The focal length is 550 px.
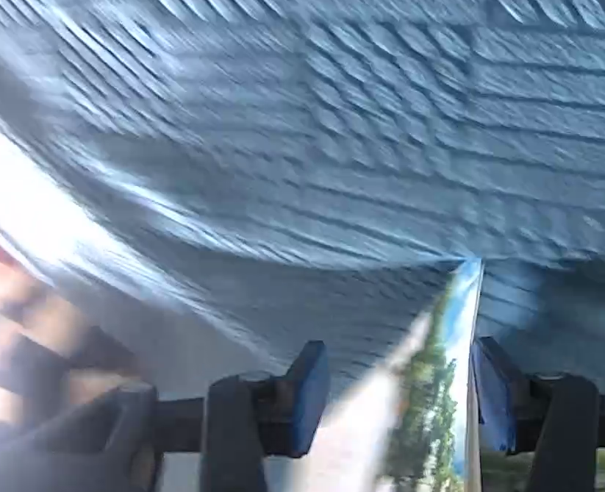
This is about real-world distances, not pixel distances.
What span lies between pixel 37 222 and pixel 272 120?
342 millimetres

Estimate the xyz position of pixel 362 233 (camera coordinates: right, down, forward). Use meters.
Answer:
(0.025, -0.005, 0.225)

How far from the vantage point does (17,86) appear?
0.834 ft

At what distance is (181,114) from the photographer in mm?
217

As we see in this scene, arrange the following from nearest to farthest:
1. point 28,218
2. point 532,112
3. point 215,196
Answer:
point 532,112, point 215,196, point 28,218

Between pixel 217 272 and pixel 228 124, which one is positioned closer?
pixel 228 124

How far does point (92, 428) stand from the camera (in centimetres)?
7.8

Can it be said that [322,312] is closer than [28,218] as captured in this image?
Yes

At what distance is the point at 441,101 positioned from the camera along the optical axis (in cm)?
15.9

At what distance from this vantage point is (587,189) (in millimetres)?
156

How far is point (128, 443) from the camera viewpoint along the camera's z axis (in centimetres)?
7.3

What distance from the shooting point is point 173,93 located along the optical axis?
21.0 centimetres

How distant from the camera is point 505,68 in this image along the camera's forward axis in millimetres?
139

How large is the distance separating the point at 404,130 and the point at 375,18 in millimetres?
42

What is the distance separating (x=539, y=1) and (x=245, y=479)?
0.127 m

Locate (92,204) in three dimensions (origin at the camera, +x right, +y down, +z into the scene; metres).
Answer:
(-0.128, -0.024, 0.310)

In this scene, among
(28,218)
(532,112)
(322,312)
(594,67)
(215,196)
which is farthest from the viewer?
(28,218)

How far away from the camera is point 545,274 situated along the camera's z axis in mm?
191

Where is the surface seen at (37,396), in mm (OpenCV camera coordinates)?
(-334, 185, 600)

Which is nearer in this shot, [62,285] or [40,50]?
[40,50]

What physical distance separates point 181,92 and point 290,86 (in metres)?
0.051

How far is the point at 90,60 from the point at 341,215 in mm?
130

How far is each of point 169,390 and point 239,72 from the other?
472mm
